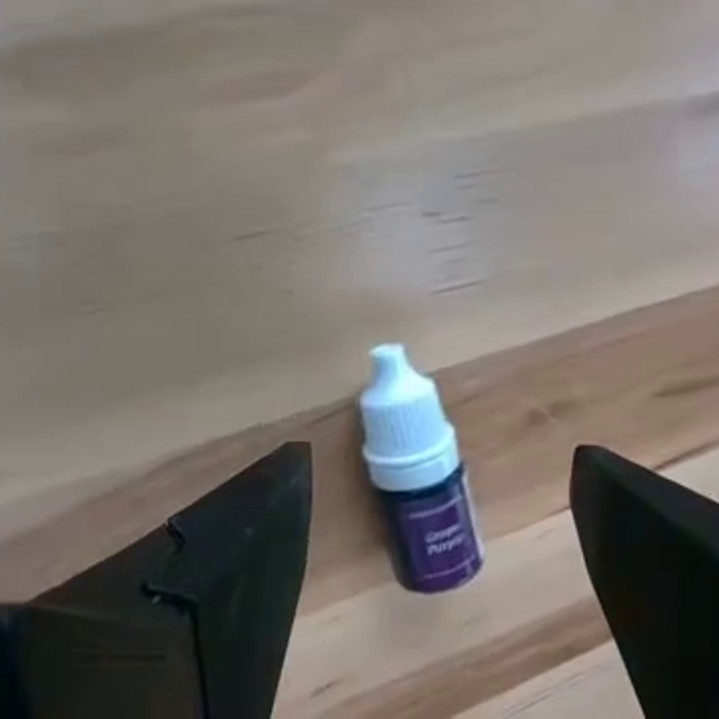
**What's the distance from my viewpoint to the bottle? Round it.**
~0.13 meters.

